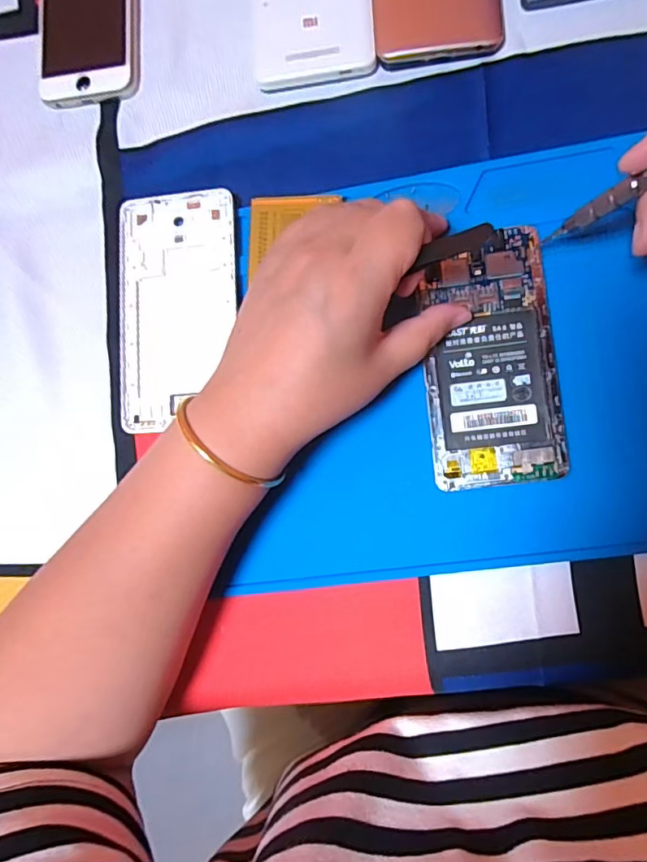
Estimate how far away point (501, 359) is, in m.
0.283
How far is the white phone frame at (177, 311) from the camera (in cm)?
31.2
